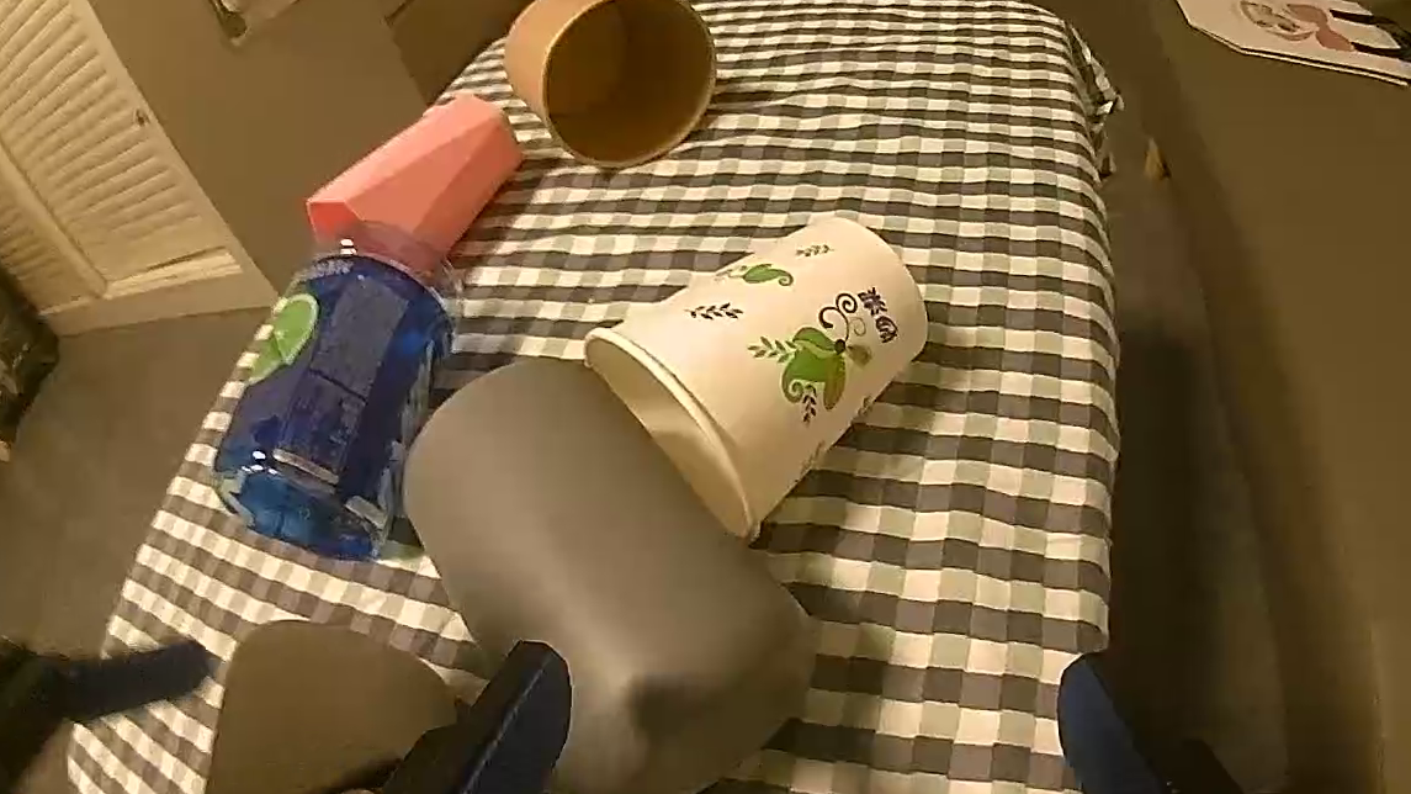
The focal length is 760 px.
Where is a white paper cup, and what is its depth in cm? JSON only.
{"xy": [765, 355], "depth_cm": 18.6}
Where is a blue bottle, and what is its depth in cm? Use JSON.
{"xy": [340, 377], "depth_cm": 21.0}
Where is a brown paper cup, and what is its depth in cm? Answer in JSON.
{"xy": [615, 72], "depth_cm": 36.3}
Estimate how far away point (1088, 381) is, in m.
0.242
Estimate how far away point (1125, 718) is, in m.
0.092
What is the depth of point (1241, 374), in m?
0.572
